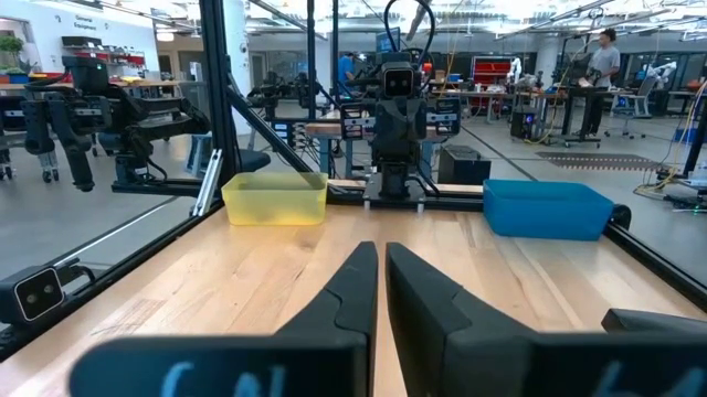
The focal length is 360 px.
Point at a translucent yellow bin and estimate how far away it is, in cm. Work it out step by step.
Position in the image: (271, 199)
Edges: (223, 198), (325, 198)
Span in pixels = 325 − 223 = 102 px
True span ≈ 17.8 cm
Distance = focal length × true span / span in pixels = 360 × 17.8 / 102 = 62.8 cm
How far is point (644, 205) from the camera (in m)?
3.208
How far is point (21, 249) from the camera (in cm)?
224.3
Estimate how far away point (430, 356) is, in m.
0.070
